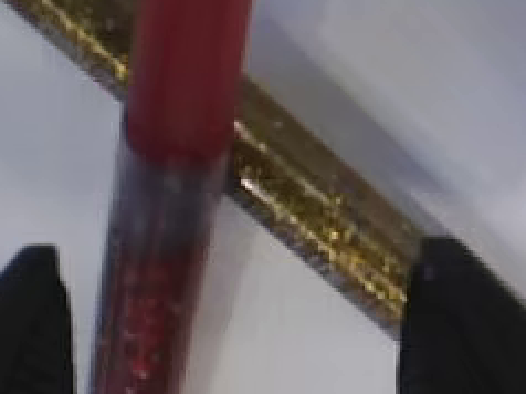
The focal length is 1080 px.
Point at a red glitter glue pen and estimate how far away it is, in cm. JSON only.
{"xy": [162, 218], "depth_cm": 14.1}
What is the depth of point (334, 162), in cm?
15.0
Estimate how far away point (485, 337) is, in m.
0.095
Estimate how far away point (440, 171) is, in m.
0.153
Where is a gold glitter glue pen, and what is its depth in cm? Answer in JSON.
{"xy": [104, 7], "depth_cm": 14.5}
